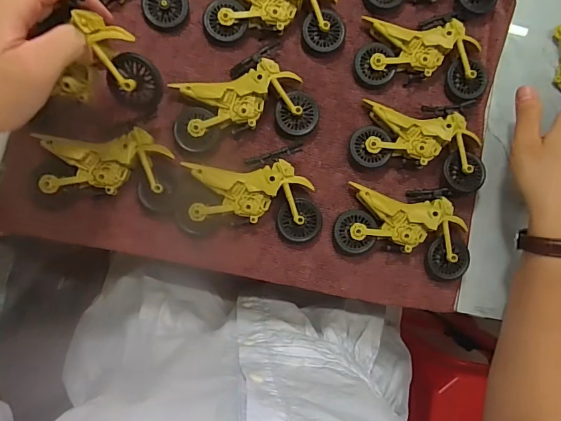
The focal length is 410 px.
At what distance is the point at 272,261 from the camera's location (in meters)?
0.343

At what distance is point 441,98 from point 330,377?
0.845ft

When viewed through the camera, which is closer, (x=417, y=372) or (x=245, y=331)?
(x=245, y=331)

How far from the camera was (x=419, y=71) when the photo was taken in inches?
13.98

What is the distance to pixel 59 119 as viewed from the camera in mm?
321

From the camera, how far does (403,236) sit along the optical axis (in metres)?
0.339

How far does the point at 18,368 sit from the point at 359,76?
0.513 metres

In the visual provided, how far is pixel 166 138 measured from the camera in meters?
0.344

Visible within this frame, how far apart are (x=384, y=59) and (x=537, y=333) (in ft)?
0.836

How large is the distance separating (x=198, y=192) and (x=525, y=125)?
27.5 cm

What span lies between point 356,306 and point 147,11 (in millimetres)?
346

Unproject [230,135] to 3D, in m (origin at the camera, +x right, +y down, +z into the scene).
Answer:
(-0.042, -0.063, 0.349)

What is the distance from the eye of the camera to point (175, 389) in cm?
24.4

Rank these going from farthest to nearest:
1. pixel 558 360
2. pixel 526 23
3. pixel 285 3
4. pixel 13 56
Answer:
pixel 526 23 > pixel 285 3 > pixel 558 360 > pixel 13 56

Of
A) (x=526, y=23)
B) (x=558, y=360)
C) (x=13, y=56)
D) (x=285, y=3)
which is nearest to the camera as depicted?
(x=13, y=56)

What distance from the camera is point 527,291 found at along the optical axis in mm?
317

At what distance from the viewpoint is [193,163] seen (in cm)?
33.4

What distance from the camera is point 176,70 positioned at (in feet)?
1.156

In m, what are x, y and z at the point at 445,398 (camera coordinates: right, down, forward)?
(0.267, 0.305, 0.640)

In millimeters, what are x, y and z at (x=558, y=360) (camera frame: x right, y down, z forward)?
(211, 114, 298)

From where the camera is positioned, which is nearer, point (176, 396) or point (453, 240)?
point (176, 396)

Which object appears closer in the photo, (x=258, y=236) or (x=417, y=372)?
(x=258, y=236)

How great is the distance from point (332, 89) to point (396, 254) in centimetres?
15.6
